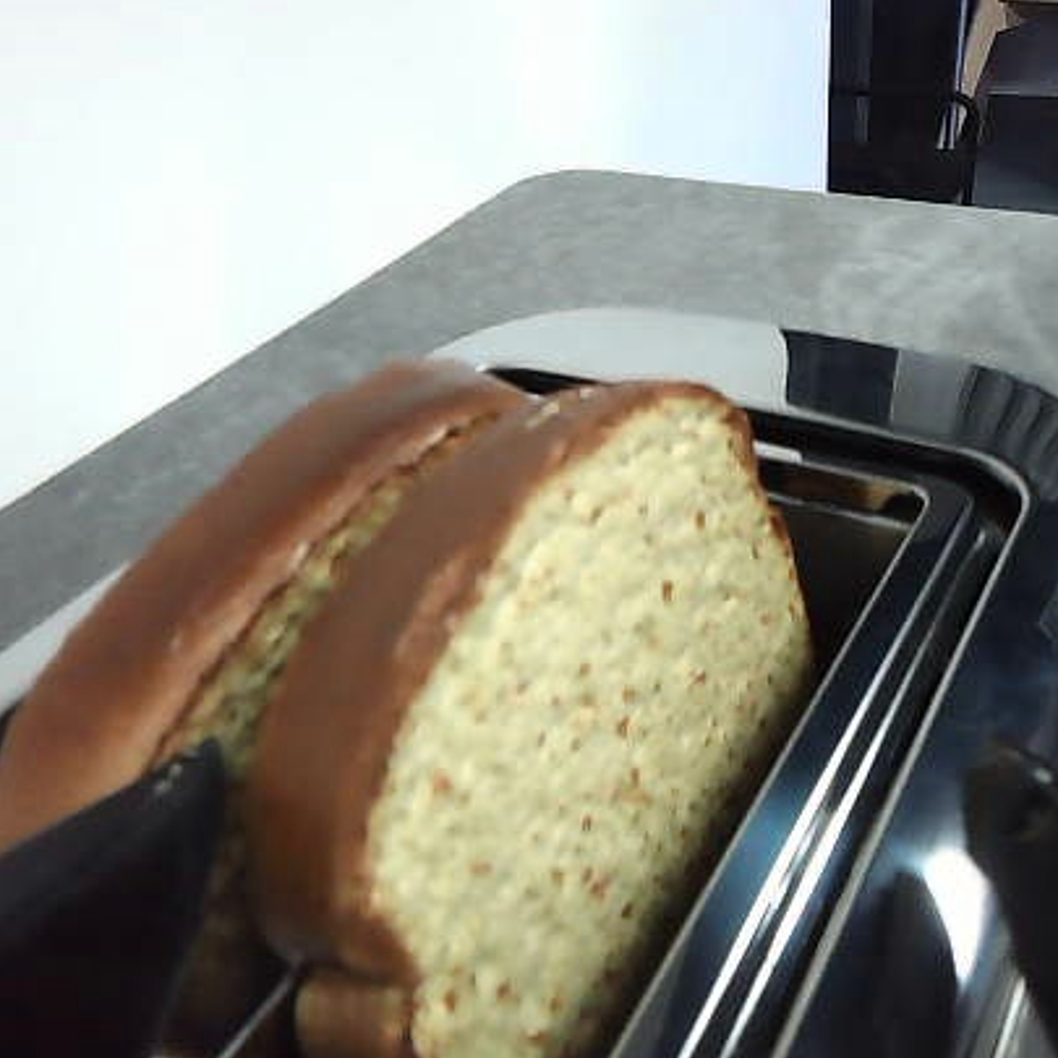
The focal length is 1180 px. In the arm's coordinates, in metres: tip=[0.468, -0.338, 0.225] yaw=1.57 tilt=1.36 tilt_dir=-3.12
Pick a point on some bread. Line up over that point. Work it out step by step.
Bread: at (607, 693)
Spot straight below the gripper: (627, 950)
Gap right in the picture ≈ 0.000 m
Gap up in the picture ≈ 0.023 m
Picture right, in the arm's axes = (cos(yaw), sin(yaw)) = (cos(1.57), sin(1.57)) = (0.001, 1.000)
Picture up, in the arm's axes = (-sin(yaw), cos(yaw)) = (-1.000, 0.001)
Move = gap right * picture right + gap up * picture up = 0.000 * (0.001, 1.000) + 0.023 * (-1.000, 0.001) = (-0.023, 0.000) m
New position = tip + move = (0.468, -0.338) + (-0.023, 0.000) = (0.445, -0.338) m
Distance to move = sqrt((-0.023)^2 + 0.000^2) = 0.023 m
Already lined up (within 0.02 m)? 0.023 >= 0.02, so no
